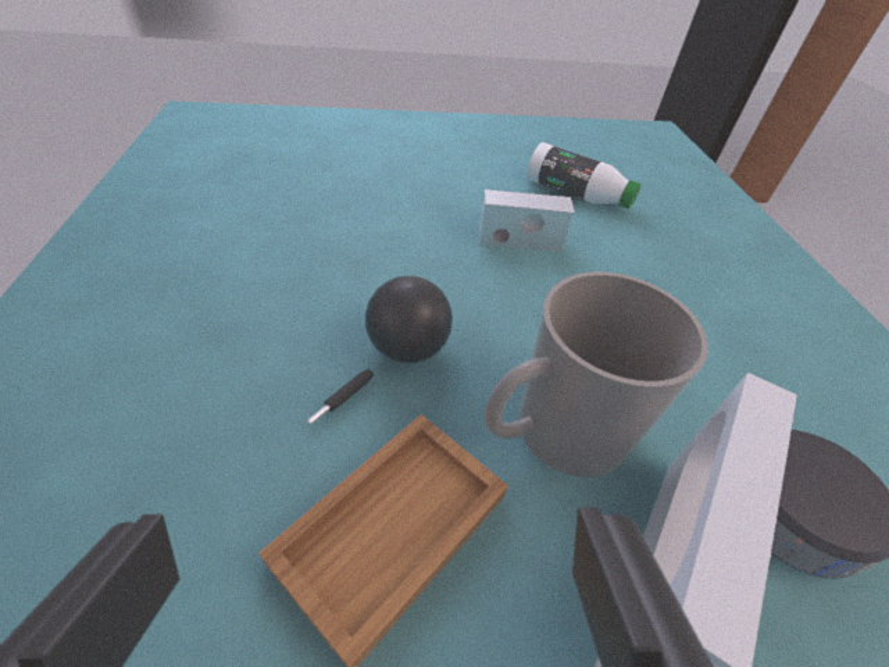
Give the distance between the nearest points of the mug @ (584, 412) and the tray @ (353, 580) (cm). 1.9
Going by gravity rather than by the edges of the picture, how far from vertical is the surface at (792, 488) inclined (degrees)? 90
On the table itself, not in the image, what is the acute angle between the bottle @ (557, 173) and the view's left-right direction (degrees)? 34
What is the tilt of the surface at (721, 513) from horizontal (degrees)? 0
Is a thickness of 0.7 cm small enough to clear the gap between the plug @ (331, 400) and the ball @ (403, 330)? Yes.
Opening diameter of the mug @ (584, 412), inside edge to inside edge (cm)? 8.5
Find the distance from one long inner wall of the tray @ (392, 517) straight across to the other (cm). 5.7
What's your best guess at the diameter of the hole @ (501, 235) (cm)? 1.7
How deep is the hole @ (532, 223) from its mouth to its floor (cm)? 0.8
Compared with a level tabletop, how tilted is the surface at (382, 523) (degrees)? 0
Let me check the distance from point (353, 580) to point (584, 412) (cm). 15.5
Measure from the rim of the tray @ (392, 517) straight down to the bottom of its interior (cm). 0.8
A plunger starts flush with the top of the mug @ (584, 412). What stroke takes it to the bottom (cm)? 10.2
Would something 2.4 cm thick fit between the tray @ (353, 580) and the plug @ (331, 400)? Yes.
